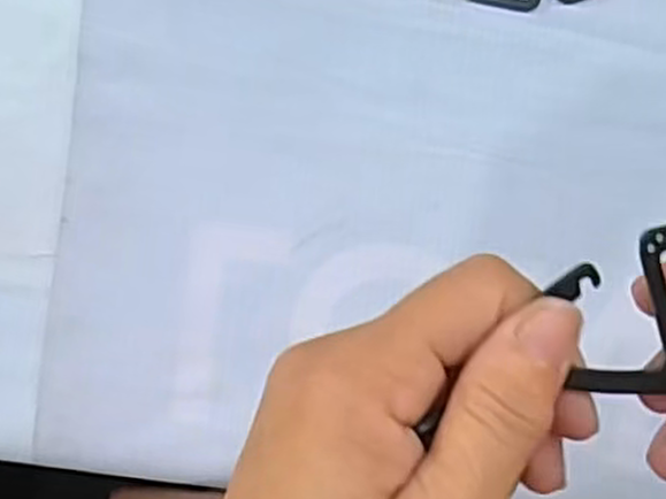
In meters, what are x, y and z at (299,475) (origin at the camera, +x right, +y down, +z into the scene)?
(-0.006, 0.044, 0.173)

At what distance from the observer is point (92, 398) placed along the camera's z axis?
42.3cm

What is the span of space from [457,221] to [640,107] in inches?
3.80

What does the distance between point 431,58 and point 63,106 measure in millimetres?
172

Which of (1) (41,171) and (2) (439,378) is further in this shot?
(1) (41,171)

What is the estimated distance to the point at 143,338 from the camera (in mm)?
421

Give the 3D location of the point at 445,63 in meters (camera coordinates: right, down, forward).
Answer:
(0.052, -0.085, 0.394)

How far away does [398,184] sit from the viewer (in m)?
0.404

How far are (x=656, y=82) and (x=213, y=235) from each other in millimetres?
215

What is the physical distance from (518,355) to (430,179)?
0.232m

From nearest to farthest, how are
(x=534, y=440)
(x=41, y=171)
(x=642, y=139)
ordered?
(x=534, y=440)
(x=642, y=139)
(x=41, y=171)

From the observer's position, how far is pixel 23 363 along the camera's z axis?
429 mm

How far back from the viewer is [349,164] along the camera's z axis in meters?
0.409

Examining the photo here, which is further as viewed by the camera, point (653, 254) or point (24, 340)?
point (24, 340)

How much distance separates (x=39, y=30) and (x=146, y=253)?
0.114 m

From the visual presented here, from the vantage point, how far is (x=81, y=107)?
16.37 inches

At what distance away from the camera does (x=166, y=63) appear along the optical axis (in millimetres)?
413

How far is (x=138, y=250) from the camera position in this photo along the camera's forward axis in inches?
16.59

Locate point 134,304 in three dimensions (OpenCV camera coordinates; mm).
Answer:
(-93, 25, 421)

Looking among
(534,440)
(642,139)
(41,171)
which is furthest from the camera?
(41,171)

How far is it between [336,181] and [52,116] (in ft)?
0.442

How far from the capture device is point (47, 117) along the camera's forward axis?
0.416m
